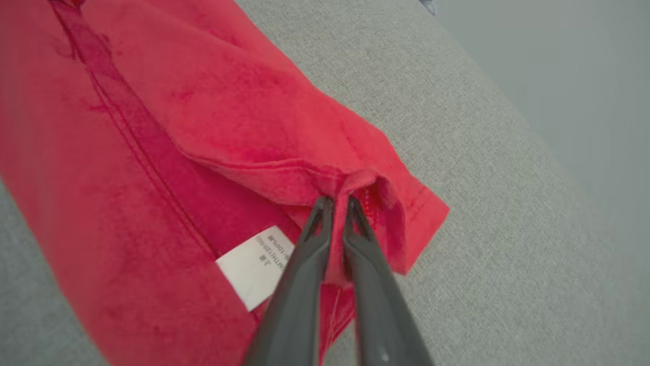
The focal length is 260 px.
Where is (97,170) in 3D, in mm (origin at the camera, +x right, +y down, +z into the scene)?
(-96, -5, 107)

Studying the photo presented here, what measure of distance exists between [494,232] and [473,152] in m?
0.065

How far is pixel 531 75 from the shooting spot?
1.514 ft

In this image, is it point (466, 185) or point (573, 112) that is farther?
point (573, 112)

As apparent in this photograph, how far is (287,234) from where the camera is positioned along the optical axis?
0.125 m

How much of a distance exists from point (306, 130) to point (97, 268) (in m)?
0.101

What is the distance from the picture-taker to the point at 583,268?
208 mm

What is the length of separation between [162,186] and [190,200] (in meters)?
0.014

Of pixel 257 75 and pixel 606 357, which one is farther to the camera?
pixel 606 357

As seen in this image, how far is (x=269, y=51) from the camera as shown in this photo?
0.482 feet

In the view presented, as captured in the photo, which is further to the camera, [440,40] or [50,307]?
[440,40]

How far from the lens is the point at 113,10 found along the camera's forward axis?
0.418 ft

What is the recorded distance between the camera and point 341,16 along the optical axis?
0.208 m

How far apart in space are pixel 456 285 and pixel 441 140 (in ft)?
0.339

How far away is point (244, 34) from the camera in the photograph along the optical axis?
14.3 cm

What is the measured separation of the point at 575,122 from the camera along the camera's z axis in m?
0.447

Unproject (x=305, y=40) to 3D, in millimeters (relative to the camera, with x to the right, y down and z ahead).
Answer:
(-14, -103, 185)
